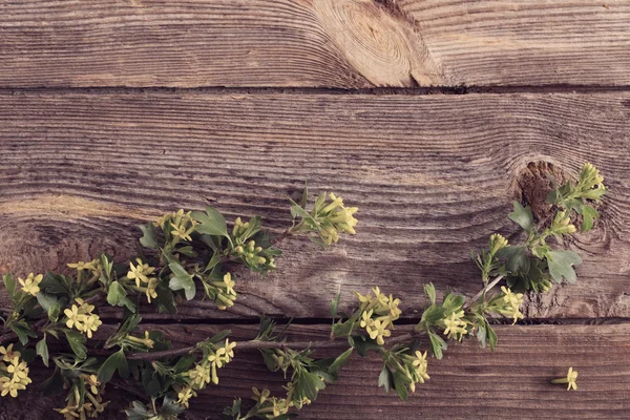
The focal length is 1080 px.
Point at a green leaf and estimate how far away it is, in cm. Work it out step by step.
Location: (182, 280)
Endpoints: (171, 263), (192, 297)
Size in pixels = √((192 − 171)² + (297 − 263)²) = 40 px
Physical size ≈ 2.3 cm
Depth = focal length × physical size / size in pixels = 1080 × 2.3 / 40 = 62.1 cm
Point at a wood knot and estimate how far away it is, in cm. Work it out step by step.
Location: (538, 186)
Endpoints: (533, 215), (545, 162)
Size in pixels = √((545 − 533)² + (215 − 162)²) = 54 px
Physical size ≈ 3.5 cm
Depth = focal length × physical size / size in pixels = 1080 × 3.5 / 54 = 70.0 cm
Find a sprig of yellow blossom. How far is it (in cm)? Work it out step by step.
Location: (206, 371)
Endpoints: (177, 402), (232, 342)
Size in pixels = √((232 − 177)² + (402 − 342)²) = 81 px
Physical size ≈ 4.6 cm
Depth = focal length × physical size / size in pixels = 1080 × 4.6 / 81 = 61.3 cm
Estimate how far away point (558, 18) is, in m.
0.717
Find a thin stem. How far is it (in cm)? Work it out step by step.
Location: (270, 345)
Endpoints: (127, 356), (423, 333)
Size in pixels = √((423 − 127)² + (356 − 333)²) = 297 px
Physical size ≈ 17.7 cm
Depth = focal length × physical size / size in pixels = 1080 × 17.7 / 297 = 64.4 cm
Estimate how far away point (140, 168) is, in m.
0.688
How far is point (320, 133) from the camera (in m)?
0.699
